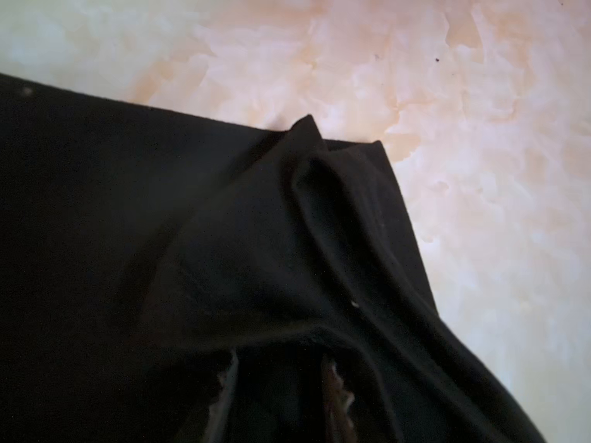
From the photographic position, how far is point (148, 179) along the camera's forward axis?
0.110 metres

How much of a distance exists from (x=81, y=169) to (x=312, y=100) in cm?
11.6

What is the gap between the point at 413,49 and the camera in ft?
0.571

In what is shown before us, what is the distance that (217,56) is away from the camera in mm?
139

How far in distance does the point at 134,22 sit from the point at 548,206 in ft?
0.836

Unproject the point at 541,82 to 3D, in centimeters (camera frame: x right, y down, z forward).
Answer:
(17.4, -9.3, 19.3)

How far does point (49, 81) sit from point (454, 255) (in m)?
0.214

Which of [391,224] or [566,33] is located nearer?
[391,224]

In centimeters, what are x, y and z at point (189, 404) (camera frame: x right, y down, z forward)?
(-3.6, 5.8, 8.8)

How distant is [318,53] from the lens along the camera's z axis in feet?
0.509

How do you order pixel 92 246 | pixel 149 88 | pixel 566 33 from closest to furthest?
pixel 92 246 → pixel 149 88 → pixel 566 33

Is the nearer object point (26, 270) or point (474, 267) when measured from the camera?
point (26, 270)

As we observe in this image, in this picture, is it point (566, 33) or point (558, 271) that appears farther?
point (566, 33)

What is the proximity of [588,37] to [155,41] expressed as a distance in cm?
32.8

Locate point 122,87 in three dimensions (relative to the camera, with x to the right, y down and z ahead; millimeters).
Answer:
(-86, -62, 122)

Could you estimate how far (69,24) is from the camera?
0.124 metres

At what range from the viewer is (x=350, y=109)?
14.9 centimetres

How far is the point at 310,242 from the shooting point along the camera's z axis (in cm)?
11.6

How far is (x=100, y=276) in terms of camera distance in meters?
0.094

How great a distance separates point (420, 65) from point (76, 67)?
19.7cm

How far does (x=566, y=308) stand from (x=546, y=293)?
0.040 feet

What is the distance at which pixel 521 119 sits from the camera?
178mm

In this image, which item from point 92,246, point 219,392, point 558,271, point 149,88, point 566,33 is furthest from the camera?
point 566,33
